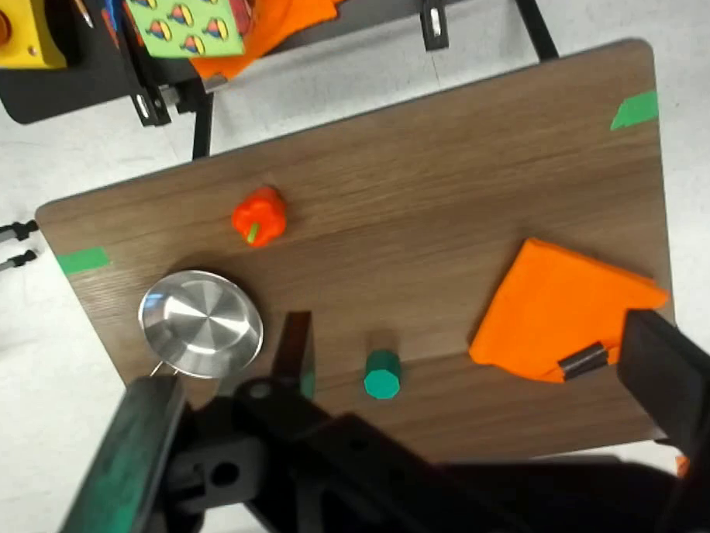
**Give a pixel on a green cylinder, and its distance along the optical axis in m.**
<381, 375>, 0.620m

**Checking: how far is the point at <560, 87> from my camera right now, in m? Number only.**
0.510

**Depth of the point at <422, 508> from the viewer, in m? Number only.**
0.076

**I'd like the distance from the camera to the cloth at <553, 314>. I need it in m. Number only.**
0.597

